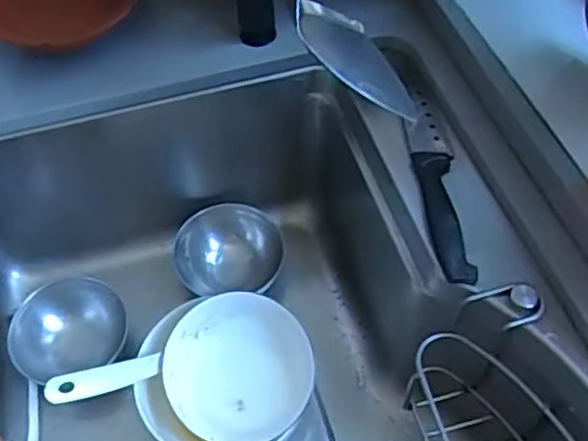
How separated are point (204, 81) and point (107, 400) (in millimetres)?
315

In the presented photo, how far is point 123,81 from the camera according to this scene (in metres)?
0.568

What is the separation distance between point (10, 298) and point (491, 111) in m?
0.504

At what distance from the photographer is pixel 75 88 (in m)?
0.578

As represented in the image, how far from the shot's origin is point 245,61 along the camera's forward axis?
0.566 metres

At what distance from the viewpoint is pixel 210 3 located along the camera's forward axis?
57.7cm

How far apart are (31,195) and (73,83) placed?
0.635 feet

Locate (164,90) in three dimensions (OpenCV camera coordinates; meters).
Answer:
(-0.115, -0.114, 0.560)

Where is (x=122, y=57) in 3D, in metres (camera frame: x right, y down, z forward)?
(-0.159, -0.151, 0.587)

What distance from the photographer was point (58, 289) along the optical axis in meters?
0.630

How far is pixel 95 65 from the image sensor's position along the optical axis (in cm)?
59.0

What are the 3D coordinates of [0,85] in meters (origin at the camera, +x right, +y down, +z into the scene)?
(-0.284, -0.130, 0.604)

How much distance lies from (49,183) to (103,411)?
0.266 m

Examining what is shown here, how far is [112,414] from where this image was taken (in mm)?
614

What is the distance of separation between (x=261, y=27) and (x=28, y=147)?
29.4cm

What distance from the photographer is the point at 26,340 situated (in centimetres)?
59.7

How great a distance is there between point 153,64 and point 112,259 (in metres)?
0.219

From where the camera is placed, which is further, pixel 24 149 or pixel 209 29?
pixel 24 149

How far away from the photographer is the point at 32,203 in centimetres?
72.7
